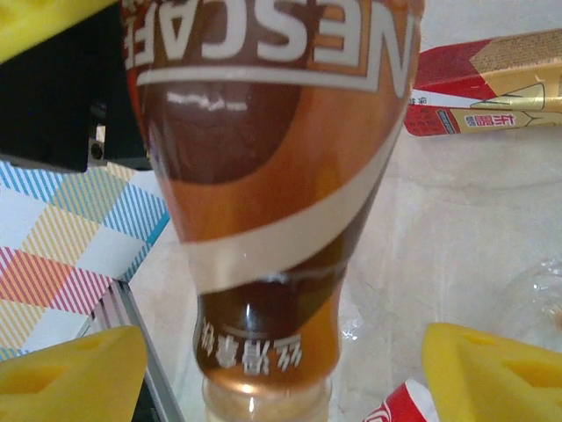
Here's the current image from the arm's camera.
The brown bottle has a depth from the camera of 0.051m.
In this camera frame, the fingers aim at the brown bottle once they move up.
